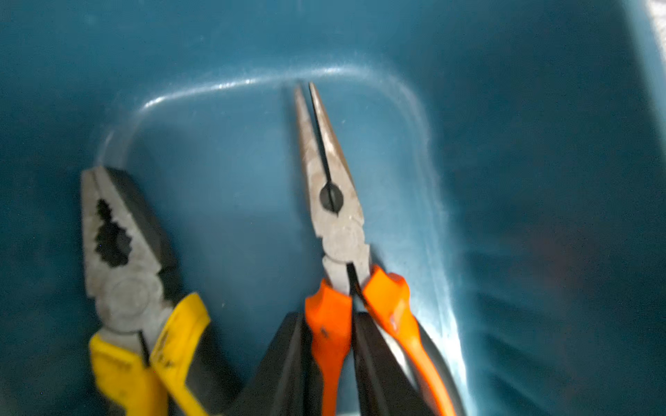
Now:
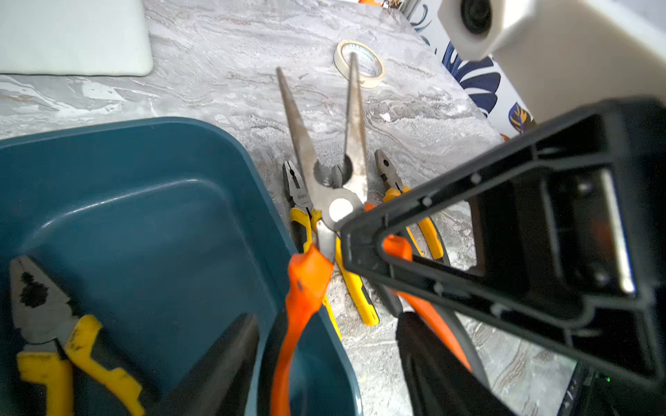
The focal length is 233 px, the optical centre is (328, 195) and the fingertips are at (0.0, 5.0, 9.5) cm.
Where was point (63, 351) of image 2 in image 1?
[149, 358]
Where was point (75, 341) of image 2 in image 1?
[164, 352]
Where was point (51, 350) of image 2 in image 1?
[133, 349]
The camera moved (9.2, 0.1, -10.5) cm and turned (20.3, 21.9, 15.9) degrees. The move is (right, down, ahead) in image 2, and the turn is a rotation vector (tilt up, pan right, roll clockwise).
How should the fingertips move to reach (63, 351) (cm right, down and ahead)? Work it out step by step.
Match in image 1: (149, 358)
Lens distortion: small
Without the rotation = (149, 358) rotated by (-20.3, -21.9, -15.9) degrees = (-174, 957)
Shift in y = 957 - 351 = 606 px
Pixels from centre = 957 - 195 = 762 px
Depth = (focal length * move down - pixels from centre * move ahead) / shift = (233 * 0.1 - 762 * (-10.5)) / 606 = (23.3 - (-8001)) / 606 = 8024.3 / 606 = 13.2 cm
Right of the camera ~ -15.0 cm
Down from the camera ~ 8.4 cm
Offset = (right, down, depth) - fingertips = (-15.0, 8.4, 13.2) - (0.0, 5.0, 9.5) = (-15.0, 3.4, 3.7) cm
Between the fingers? no
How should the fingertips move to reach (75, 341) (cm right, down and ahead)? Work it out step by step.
Match in image 1: (164, 352)
Lens distortion: small
Without the rotation = (164, 352) rotated by (-20.3, -21.9, -15.9) degrees = (-101, 870)
Shift in y = 870 - 341 = 529 px
Pixels from centre = 870 - 195 = 675 px
Depth = (focal length * move down - pixels from centre * move ahead) / shift = (233 * 0.1 - 675 * (-10.5)) / 529 = (23.3 - (-7087.5)) / 529 = 7110.8 / 529 = 13.4 cm
Right of the camera ~ -14.5 cm
Down from the camera ~ 8.0 cm
Offset = (right, down, depth) - fingertips = (-14.5, 8.0, 13.4) - (0.0, 5.0, 9.5) = (-14.5, 3.0, 3.9) cm
Between the fingers? no
